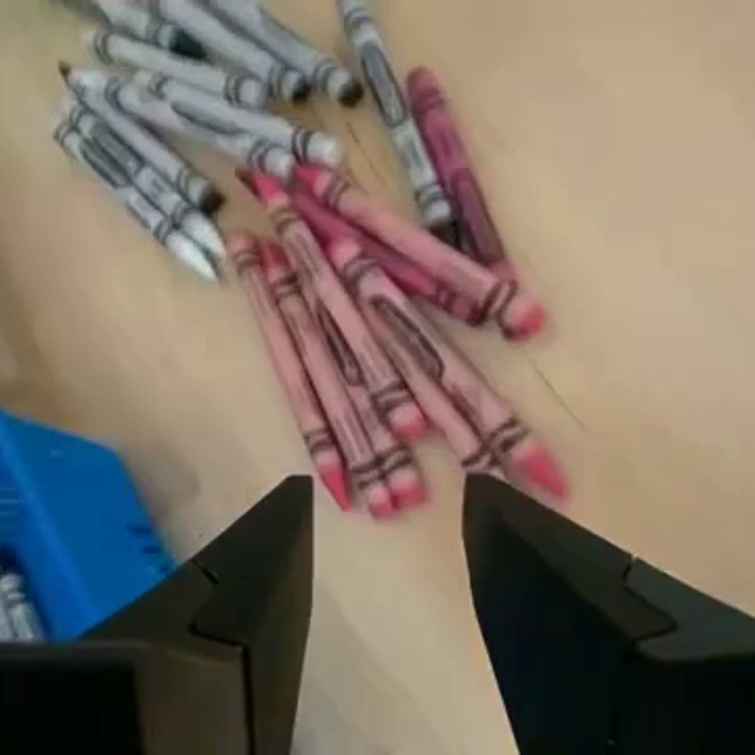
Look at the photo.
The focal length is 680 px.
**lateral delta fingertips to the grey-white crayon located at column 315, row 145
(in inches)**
0.6 inches left.

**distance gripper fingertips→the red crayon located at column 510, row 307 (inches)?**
3.3 inches.

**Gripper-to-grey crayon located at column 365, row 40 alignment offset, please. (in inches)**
0.0 inches left, then 3.2 inches up.

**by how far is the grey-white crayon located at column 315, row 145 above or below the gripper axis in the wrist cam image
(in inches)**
2.0 inches up.

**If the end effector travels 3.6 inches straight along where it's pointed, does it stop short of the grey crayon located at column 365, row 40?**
Yes.

